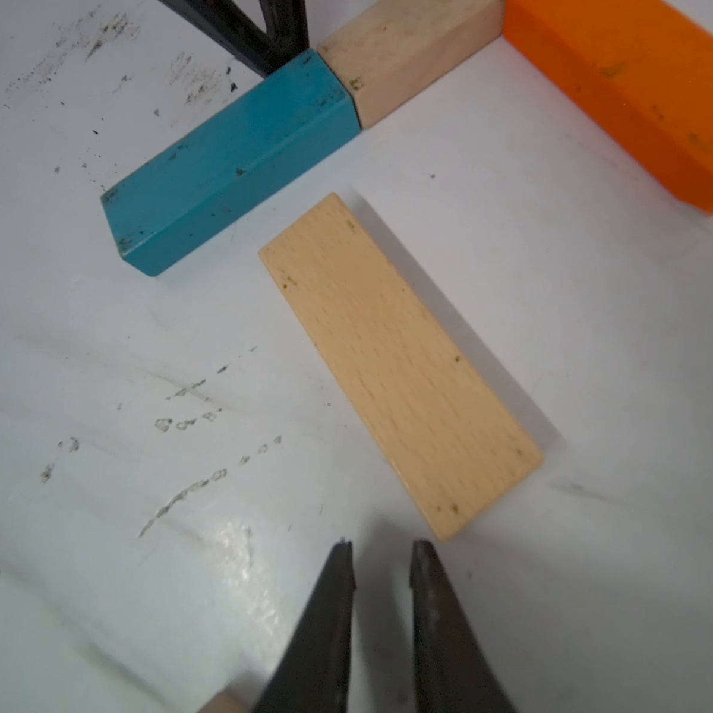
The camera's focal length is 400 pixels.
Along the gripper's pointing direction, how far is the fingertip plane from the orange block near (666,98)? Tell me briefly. About 5.9 cm, forward only.
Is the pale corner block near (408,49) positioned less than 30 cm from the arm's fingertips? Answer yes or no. Yes.
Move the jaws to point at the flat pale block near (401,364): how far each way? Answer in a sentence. Jog 0.5 cm to the right and 3.9 cm up.
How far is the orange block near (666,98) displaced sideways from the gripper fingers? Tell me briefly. Around 7.6 cm to the right.
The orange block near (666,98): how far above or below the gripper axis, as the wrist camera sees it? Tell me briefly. Roughly 9.4 cm up.
